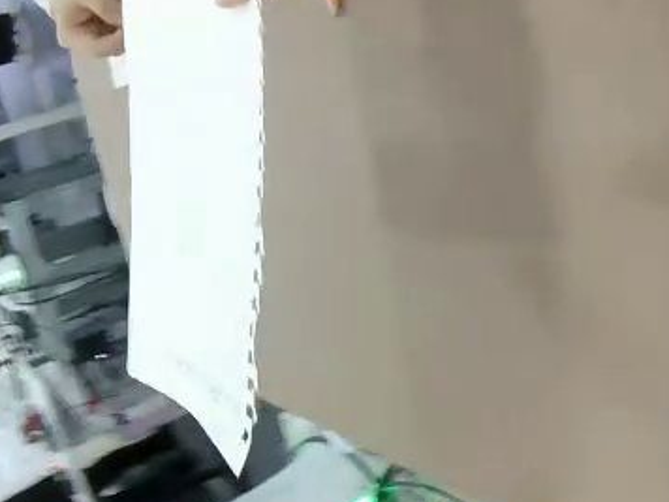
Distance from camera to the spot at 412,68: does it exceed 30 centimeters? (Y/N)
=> Y.
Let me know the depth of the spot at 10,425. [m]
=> 2.396 meters.
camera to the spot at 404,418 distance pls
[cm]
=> 49.3 centimeters.
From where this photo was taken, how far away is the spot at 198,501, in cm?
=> 328.9 centimeters.
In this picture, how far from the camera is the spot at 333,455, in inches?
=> 33.4 inches.
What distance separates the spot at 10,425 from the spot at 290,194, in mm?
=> 2358 millimeters.
